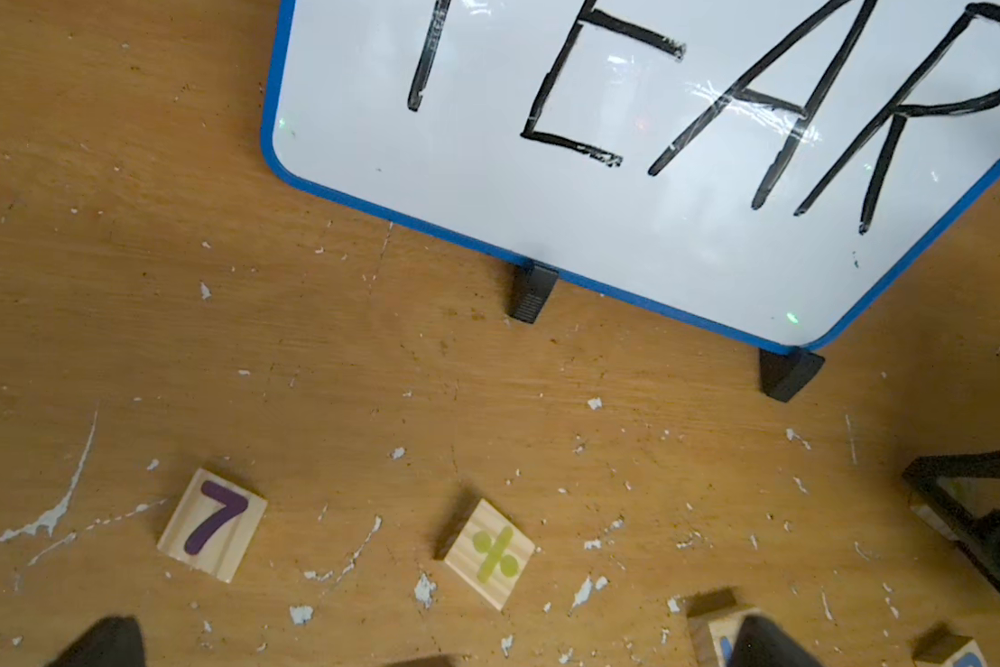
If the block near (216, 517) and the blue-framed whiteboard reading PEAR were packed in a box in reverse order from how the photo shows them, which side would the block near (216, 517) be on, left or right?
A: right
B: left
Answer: A
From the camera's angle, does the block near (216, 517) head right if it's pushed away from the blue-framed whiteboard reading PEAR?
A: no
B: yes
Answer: A
